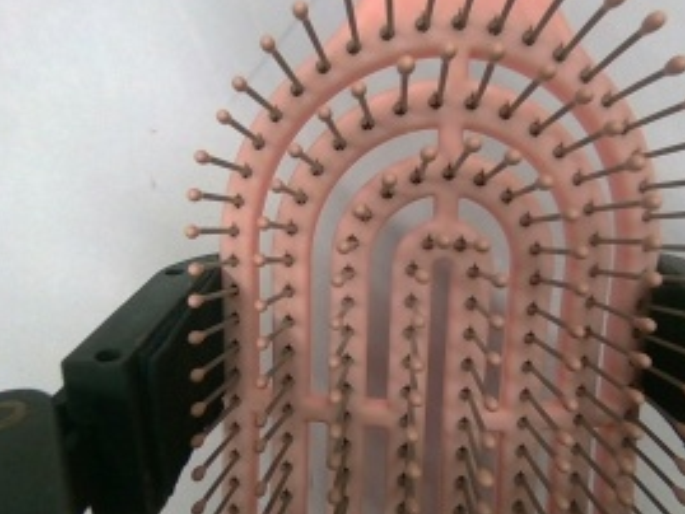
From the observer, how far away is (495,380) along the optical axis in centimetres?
8.2

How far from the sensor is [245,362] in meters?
0.08

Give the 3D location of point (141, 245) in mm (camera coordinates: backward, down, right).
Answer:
(-140, -3, -49)

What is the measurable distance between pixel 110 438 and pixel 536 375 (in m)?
0.06

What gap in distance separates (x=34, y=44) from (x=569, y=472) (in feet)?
0.53

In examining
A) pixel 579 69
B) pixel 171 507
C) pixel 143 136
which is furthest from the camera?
pixel 143 136

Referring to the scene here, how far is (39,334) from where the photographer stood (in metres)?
0.14

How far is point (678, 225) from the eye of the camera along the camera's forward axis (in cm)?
12.9

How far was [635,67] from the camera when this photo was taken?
13.6 centimetres

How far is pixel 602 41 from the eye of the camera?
0.14 metres

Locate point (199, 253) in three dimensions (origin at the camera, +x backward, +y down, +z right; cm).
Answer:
(-13.9, -0.1, -3.4)

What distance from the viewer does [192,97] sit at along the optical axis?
0.14 m

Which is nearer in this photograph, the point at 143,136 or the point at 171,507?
the point at 171,507

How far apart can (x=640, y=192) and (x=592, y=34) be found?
0.08m

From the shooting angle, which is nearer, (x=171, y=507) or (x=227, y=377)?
(x=227, y=377)

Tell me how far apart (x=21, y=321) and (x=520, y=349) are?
0.12m

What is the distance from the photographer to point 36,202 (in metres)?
0.14
